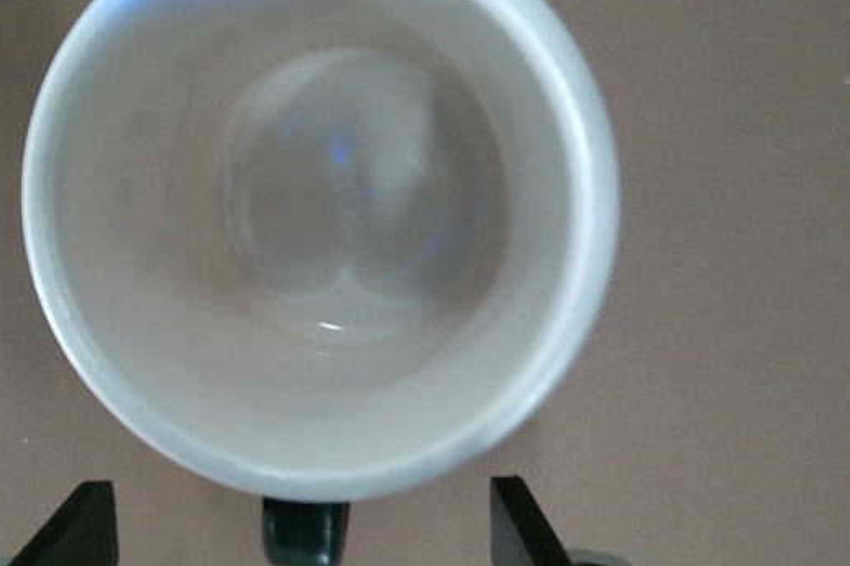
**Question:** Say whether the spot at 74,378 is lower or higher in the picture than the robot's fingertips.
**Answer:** higher

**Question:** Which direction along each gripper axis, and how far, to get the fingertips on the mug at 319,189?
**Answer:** 0.3 cm to the right, then 7.6 cm up, then 3.0 cm forward

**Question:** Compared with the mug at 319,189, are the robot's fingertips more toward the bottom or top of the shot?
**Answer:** bottom

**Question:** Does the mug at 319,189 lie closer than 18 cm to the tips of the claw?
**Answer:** yes

